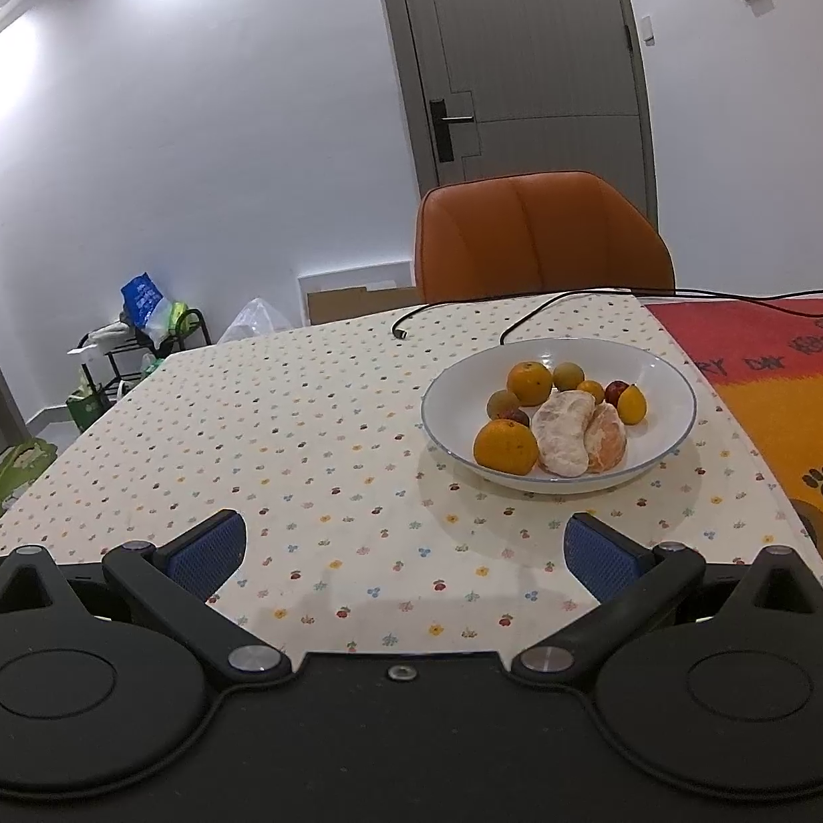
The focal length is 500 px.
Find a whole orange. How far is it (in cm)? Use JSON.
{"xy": [530, 381], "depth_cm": 40.3}
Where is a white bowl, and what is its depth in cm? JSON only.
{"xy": [453, 405], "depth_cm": 40.3}
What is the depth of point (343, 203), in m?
1.778
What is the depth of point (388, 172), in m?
1.710
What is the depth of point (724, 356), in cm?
44.9
